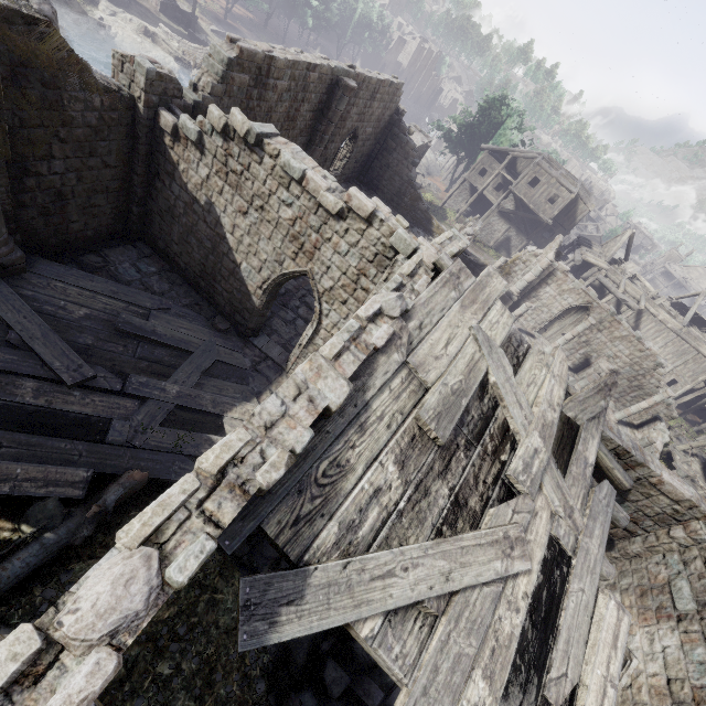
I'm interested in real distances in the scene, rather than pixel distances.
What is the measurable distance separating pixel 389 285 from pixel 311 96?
1396 cm

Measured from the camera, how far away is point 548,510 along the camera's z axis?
6.68m

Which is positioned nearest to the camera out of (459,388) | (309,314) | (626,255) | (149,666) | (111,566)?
(111,566)

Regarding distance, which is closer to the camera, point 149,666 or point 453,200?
point 149,666

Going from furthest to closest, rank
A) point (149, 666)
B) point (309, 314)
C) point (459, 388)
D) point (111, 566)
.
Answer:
point (309, 314) > point (149, 666) > point (459, 388) > point (111, 566)

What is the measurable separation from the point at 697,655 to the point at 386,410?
8.77 m

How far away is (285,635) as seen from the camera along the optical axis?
3863 mm

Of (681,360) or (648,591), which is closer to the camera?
(648,591)

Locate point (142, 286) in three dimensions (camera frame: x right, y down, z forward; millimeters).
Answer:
(-7307, -2320, 12273)

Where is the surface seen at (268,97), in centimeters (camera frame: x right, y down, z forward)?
(-331, -1003, 1386)

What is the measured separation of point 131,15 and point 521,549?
4943 centimetres

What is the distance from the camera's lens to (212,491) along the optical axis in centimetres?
342

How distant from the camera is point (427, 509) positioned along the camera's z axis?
17.8 ft

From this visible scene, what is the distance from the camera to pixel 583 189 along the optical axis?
36594 mm

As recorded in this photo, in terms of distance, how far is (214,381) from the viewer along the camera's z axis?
37.3 ft

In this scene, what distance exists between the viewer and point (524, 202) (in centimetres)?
3366

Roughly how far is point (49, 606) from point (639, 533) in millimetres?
14034

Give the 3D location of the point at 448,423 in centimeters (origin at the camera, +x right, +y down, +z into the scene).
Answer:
(162, 119, 598)

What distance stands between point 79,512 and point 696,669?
1313cm

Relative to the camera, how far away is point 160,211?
12164 mm

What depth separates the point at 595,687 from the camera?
18.2 ft

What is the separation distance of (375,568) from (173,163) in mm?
12226

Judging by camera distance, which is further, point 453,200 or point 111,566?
point 453,200
